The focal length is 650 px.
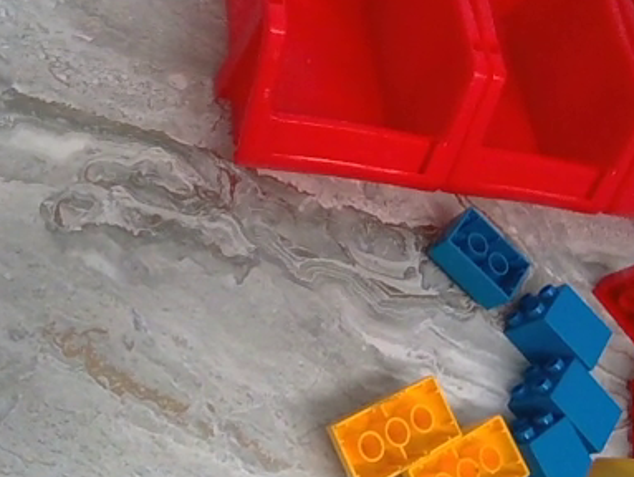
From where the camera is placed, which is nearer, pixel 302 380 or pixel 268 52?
pixel 268 52

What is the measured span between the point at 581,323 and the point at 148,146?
252mm

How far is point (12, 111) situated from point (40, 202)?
4.9 cm

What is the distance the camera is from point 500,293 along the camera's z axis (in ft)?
1.192

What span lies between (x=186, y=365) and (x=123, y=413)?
0.036 m

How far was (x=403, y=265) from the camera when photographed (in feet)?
1.212

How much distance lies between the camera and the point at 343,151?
326 millimetres

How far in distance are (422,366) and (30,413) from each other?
0.198 metres

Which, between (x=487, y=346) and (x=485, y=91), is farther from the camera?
(x=487, y=346)

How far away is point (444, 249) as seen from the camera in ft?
1.202

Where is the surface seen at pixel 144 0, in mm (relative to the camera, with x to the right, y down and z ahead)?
(-97, -133, 358)

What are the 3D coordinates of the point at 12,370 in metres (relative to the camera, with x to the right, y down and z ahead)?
(-0.125, 0.054, 0.253)

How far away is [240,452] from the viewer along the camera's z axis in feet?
0.937

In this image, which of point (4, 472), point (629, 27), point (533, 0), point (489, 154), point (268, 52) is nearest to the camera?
point (4, 472)

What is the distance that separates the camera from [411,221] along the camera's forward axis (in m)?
0.385

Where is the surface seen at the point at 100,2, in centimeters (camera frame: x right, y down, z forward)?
(-11.8, -12.8, 34.3)

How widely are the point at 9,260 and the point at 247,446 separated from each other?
0.134 metres

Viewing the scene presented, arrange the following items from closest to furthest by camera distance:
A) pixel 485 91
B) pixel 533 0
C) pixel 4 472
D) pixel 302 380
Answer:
pixel 4 472 < pixel 302 380 < pixel 485 91 < pixel 533 0

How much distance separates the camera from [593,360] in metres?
0.364

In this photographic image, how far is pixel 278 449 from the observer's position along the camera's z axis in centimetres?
29.5

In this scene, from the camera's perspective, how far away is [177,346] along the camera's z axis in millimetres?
291

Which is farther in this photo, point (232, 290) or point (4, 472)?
point (232, 290)

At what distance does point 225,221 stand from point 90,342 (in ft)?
0.305
